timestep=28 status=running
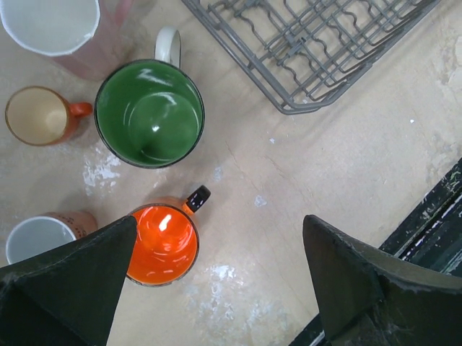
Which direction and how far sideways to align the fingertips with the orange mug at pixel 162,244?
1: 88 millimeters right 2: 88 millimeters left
2
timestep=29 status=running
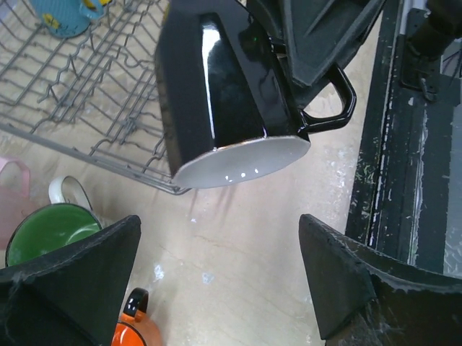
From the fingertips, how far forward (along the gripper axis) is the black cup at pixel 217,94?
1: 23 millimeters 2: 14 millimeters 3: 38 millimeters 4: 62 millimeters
3
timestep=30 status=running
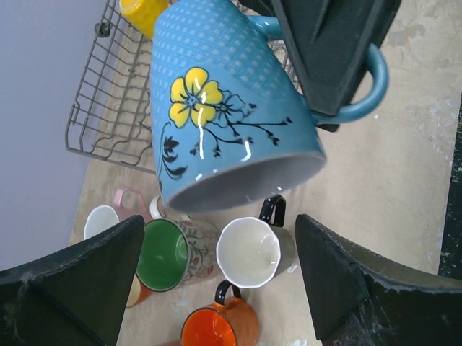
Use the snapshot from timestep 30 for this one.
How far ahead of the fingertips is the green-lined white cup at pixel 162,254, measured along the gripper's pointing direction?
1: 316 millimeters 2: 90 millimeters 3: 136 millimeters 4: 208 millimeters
3
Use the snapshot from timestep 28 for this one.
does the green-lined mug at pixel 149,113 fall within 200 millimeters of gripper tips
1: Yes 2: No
2
